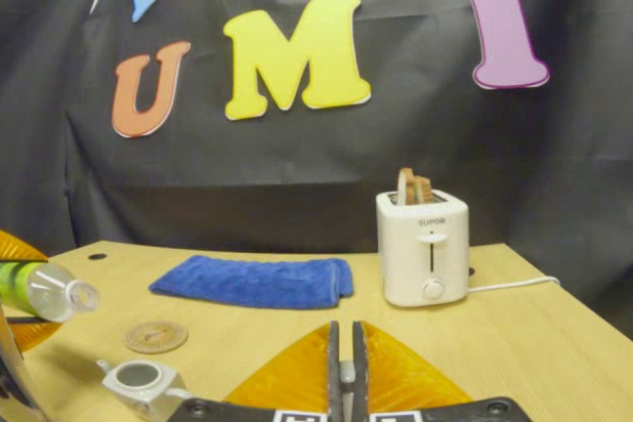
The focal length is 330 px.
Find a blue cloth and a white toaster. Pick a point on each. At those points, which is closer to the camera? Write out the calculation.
Blue cloth: at (307, 284), depth ≈ 51.4 cm
White toaster: at (421, 227), depth ≈ 41.9 cm
Compare the depths: 41.9 < 51.4
Closer: white toaster
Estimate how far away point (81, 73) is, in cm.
85.4
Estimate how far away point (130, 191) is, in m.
0.801
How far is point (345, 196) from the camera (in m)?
0.675
